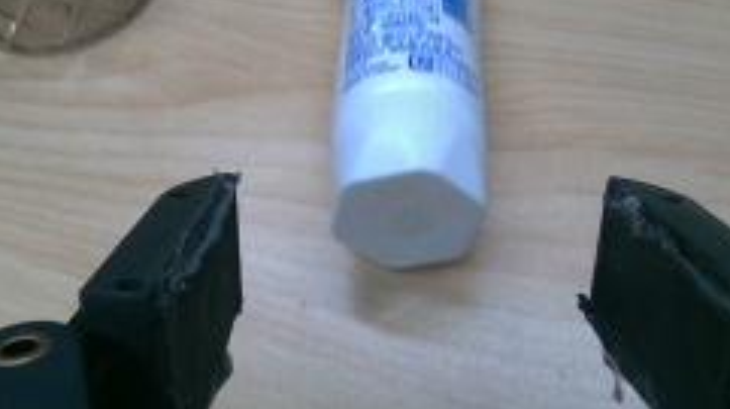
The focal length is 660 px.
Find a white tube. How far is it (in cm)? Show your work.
Location: (407, 89)
Edges: (337, 84), (480, 84)
Span in pixels = 480 - 337 = 143 px
True span ≈ 3.5 cm
Depth = focal length · true span / span in pixels = 660 · 3.5 / 143 = 16.2 cm
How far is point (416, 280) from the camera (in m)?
0.168
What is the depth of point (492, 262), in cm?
16.9
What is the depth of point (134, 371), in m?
0.069
